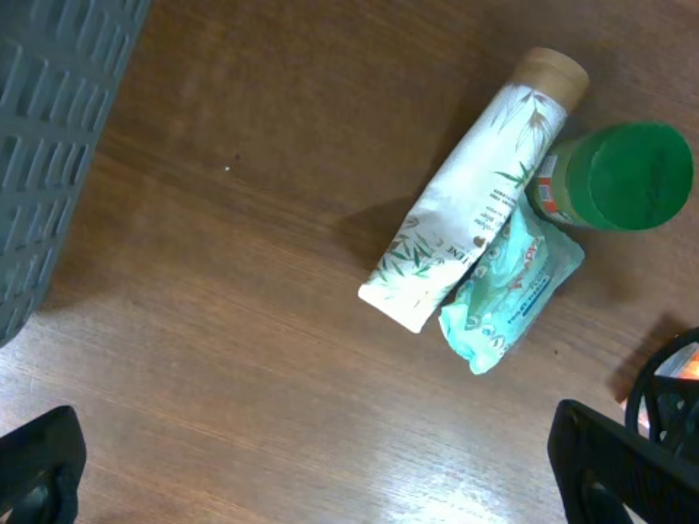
does the spot at pixel x=168, y=425 sit further than 30in away from the lens
Yes or no? Answer: No
What's the spatial distance between the spot at pixel x=305, y=125 and the spot at pixel x=98, y=405? I need it in inches. Digits only. Answer: 11
Distance between the spot at pixel x=168, y=425 and the spot at pixel x=216, y=328 please
I need it in inches. Digits only. Answer: 4
how far is it the spot at pixel x=121, y=294 to the spot at pixel x=328, y=217
I need it in inches. Digits only. Answer: 7
What is the distance between the camera and the spot at pixel x=98, y=405? I need it in inches. Digits only. Answer: 14
From where this photo was taken, how far away is the spot at pixel x=312, y=351? I need it in inches. Digits only. Answer: 15
